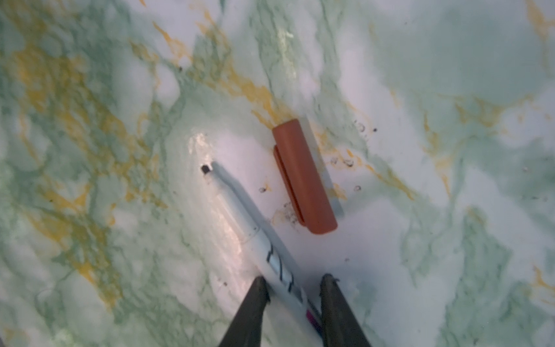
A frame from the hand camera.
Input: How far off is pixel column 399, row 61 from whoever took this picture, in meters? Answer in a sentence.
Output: I'd say 0.078 m.
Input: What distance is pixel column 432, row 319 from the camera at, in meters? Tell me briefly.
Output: Approximately 0.095 m.
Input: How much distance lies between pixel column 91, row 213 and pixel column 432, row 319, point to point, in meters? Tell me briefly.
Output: 0.158 m
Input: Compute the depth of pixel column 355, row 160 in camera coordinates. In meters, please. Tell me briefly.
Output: Depth: 0.086 m.
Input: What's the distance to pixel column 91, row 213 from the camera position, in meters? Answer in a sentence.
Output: The camera is 0.104 m from pixel column 91, row 213.
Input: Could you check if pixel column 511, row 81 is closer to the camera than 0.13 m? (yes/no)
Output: Yes
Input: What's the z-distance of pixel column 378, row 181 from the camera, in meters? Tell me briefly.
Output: Somewhere near 0.087 m.
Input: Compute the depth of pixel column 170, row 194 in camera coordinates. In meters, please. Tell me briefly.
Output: Around 0.098 m.
